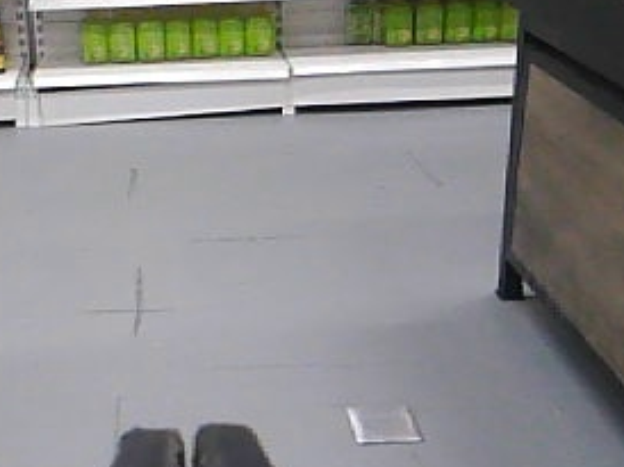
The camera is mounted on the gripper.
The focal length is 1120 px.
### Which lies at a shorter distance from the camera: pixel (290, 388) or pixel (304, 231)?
Pixel (290, 388)

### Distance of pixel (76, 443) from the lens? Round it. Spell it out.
One hundred ninety-four centimetres

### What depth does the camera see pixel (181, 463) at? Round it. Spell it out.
Eleven centimetres

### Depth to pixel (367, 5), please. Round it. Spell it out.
Four hundred twelve centimetres

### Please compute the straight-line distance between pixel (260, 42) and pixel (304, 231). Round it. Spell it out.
One hundred thirty-four centimetres

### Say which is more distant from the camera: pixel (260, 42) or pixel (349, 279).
Pixel (260, 42)

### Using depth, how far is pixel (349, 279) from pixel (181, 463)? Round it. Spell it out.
Two hundred fifty-one centimetres

